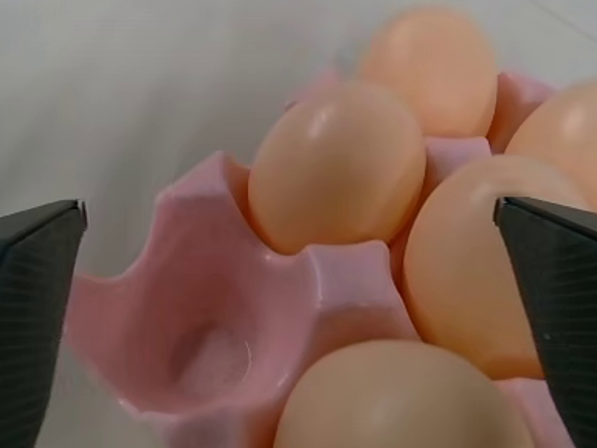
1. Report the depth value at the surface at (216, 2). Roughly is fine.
approx. 243 millimeters
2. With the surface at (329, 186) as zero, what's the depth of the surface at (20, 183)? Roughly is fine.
approx. 57 millimeters
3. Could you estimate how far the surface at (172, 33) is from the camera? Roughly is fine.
approx. 229 millimeters
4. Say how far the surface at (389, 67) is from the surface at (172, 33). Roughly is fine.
approx. 107 millimeters
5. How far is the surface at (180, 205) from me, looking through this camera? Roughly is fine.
approx. 135 millimeters
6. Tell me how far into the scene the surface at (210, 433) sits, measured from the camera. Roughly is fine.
approx. 110 millimeters
